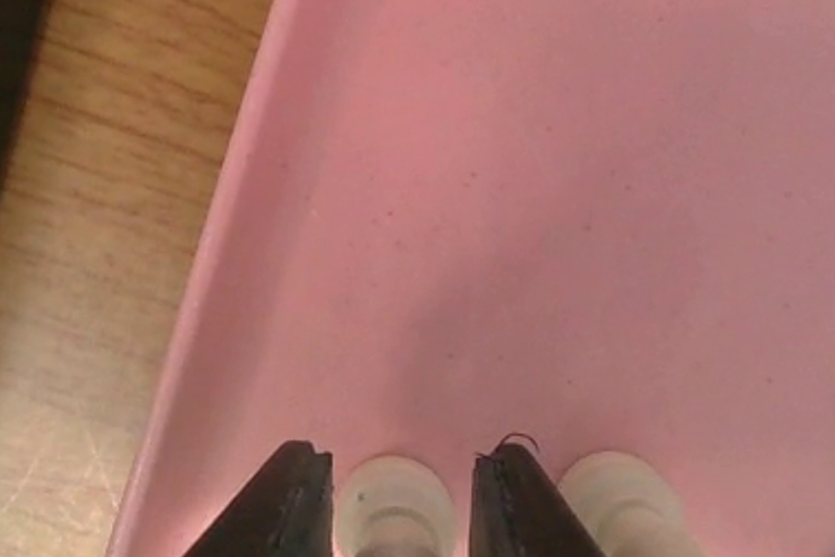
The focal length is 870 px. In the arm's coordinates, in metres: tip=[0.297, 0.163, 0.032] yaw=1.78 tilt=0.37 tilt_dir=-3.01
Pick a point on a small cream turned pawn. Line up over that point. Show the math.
Small cream turned pawn: pixel (624, 503)
Where the gripper would land: (408, 431)
Offset right in the picture ≈ 0.027 m
Offset up in the picture ≈ -0.006 m
Picture right, in the arm's axes = (cos(yaw), sin(yaw)) = (cos(1.78), sin(1.78)) = (-0.208, 0.978)
Picture up, in the arm's axes = (-sin(yaw), cos(yaw)) = (-0.978, -0.208)
Move = offset right × picture right + offset up × picture up = 0.027 × (-0.208, 0.978) + (-0.006) × (-0.978, -0.208) = (0.000, 0.028) m
Goal = tip + move = (0.297, 0.163) + (0.000, 0.028) = (0.297, 0.191) m
Length of the move = √(0.000² + 0.028²) = 0.028 m
Lined up to begin with (within 0.02 m)? 0.028 ≥ 0.02, so no
